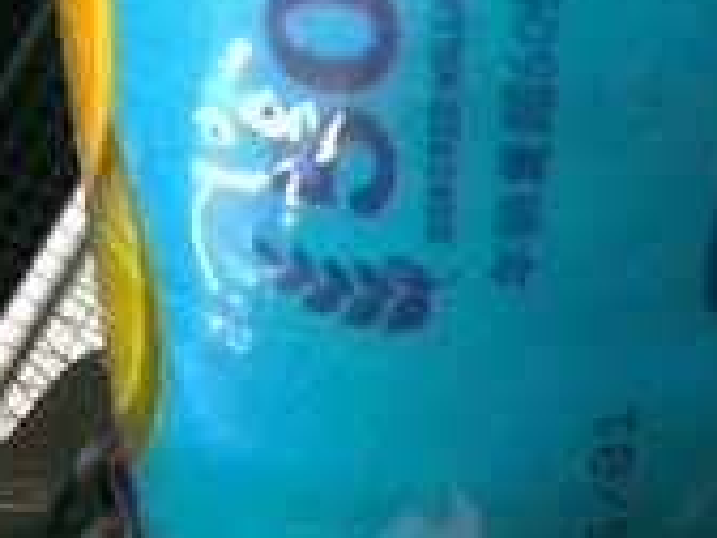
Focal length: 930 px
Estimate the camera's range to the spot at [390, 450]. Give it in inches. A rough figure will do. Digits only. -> 2
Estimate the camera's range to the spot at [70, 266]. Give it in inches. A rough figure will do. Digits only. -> 18
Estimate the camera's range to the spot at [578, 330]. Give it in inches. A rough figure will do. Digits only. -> 2
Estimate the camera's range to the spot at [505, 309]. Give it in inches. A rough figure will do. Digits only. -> 2
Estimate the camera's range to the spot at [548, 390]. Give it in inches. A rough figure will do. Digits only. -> 2
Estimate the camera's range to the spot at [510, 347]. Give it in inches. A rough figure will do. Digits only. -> 2
